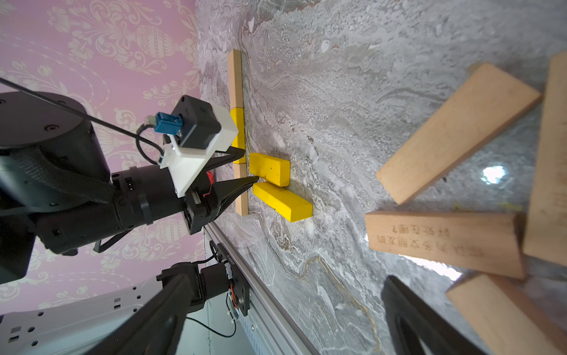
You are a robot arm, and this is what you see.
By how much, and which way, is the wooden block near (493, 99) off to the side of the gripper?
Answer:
right: 9.3 cm
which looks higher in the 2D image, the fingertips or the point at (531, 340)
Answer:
the fingertips
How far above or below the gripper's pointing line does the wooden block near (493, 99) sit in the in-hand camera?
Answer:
up: 7.6 cm
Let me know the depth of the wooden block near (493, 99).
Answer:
~8.8 cm
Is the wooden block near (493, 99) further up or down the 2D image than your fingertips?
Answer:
up
